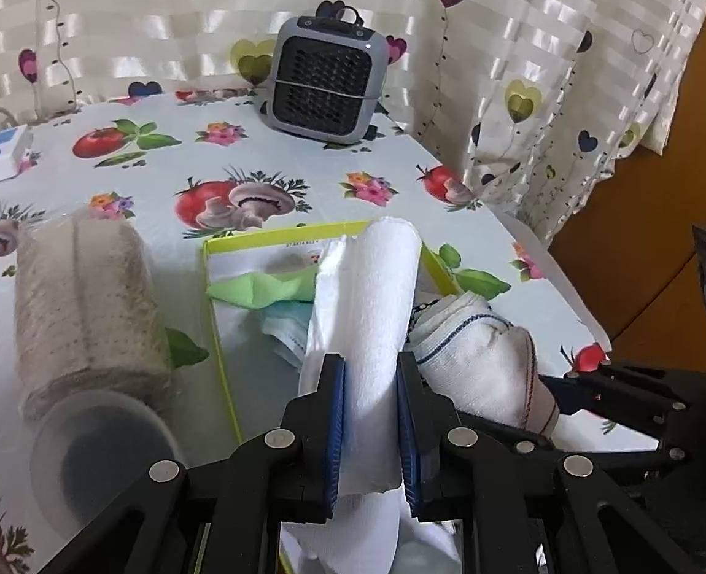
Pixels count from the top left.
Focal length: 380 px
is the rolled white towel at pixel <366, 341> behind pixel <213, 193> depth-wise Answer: no
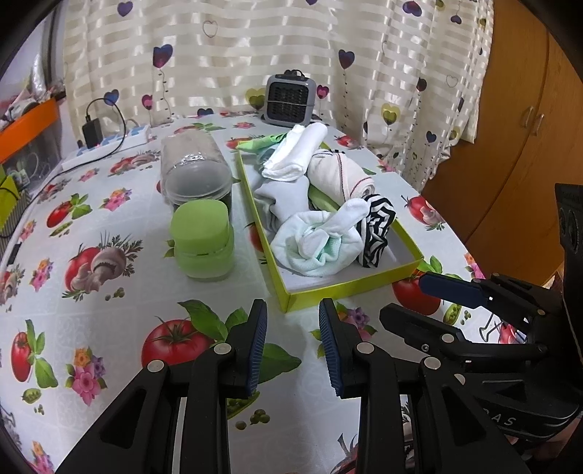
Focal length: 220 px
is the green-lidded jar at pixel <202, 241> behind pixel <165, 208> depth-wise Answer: no
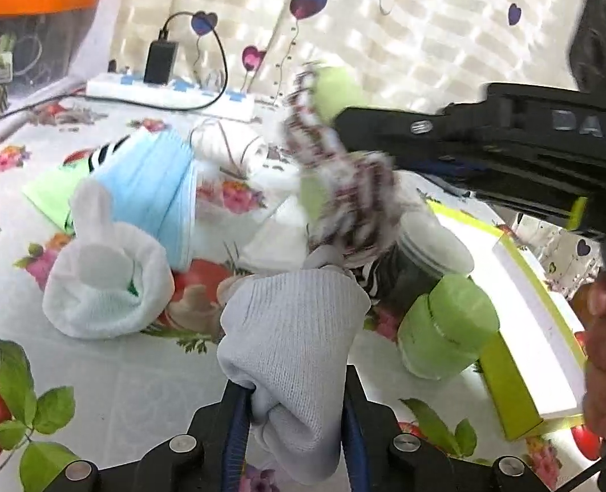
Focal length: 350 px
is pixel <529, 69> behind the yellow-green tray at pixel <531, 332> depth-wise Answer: yes
